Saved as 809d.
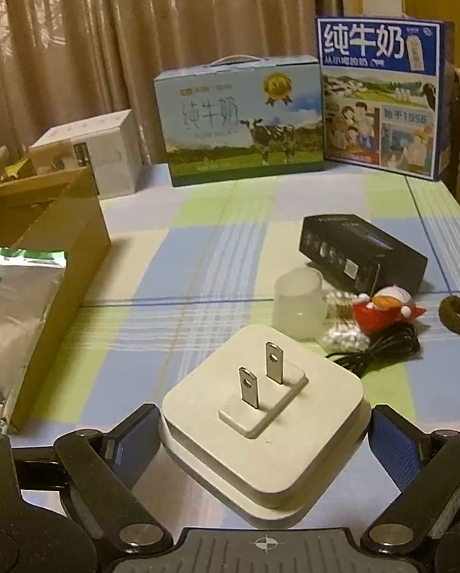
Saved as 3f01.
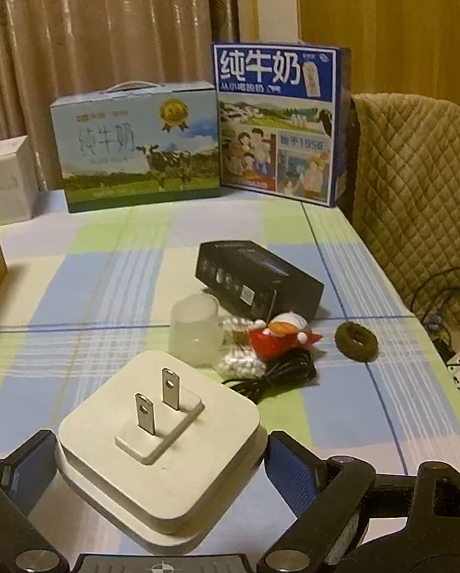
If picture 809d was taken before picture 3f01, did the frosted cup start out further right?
Yes.
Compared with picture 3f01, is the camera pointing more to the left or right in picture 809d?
Left.
